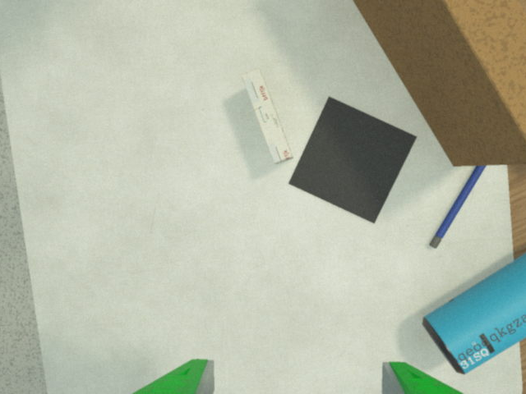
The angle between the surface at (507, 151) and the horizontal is 90 deg.
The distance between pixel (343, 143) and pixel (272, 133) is 74 mm.
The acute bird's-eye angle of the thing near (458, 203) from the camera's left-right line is 61 deg.
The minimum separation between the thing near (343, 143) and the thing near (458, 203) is 52 mm.
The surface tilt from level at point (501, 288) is 58 deg.
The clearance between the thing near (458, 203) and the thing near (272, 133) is 146 mm.
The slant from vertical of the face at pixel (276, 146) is 90 deg.
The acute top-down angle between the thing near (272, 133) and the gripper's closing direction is 69 deg.
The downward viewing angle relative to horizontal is 83 deg.
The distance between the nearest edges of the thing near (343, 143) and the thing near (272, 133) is 5 mm.
